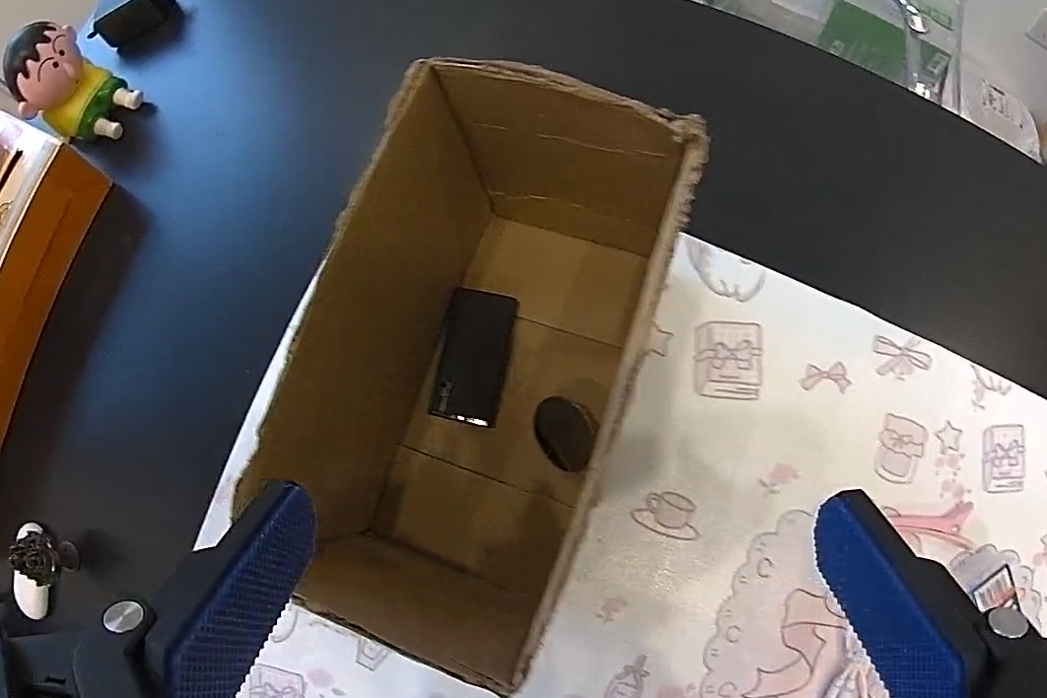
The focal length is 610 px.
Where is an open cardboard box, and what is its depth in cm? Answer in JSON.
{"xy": [404, 245], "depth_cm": 23.6}
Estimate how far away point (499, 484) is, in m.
0.290
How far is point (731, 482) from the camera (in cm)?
29.2
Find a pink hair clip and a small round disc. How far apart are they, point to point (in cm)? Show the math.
Pink hair clip: at (937, 517), depth ~ 28.0 cm
Small round disc: at (567, 433), depth ~ 29.0 cm
Offset across the image ~ 21.4 cm
Depth offset = 29.0 - 28.0 = 1.0 cm
Total distance = sqrt(offset across the image**2 + depth offset**2) = sqrt(21.4**2 + 1.0**2) = 21.4 cm
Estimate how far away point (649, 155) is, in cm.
22.5
